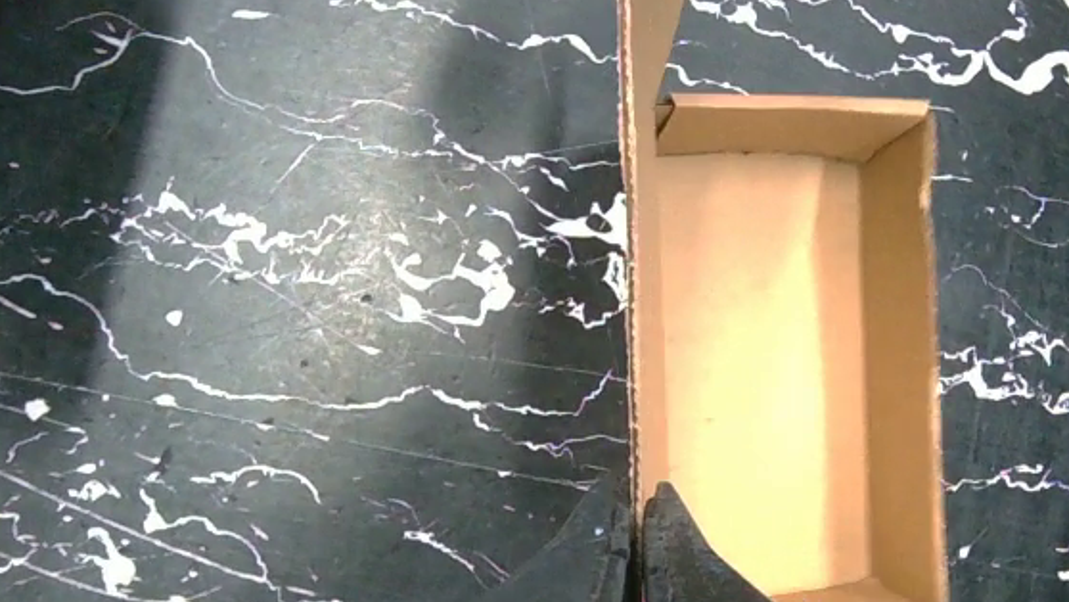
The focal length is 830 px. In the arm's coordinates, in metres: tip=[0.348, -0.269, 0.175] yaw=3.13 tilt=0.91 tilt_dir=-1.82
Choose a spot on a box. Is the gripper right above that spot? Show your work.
Box: at (786, 405)
Spot straight below the gripper: (514, 443)
Error right in the image ≈ 0.105 m
Error up in the image ≈ 0.014 m
Image right, in the arm's axes = (cos(yaw), sin(yaw)) = (cos(3.13), sin(3.13)) = (-1.000, 0.012)
Image up, in the arm's axes = (-sin(yaw), cos(yaw)) = (-0.012, -1.000)
Move = error right × image right + error up × image up = 0.105 × (-1.000, 0.012) + 0.014 × (-0.012, -1.000) = (-0.105, -0.013) m
Goal = tip + move = (0.348, -0.269) + (-0.105, -0.013) = (0.243, -0.282) m
Length of the move = √((-0.105)² + (-0.013)²) = 0.106 m
Lined up (within 0.02 m)? 0.106 ≥ 0.02, so no
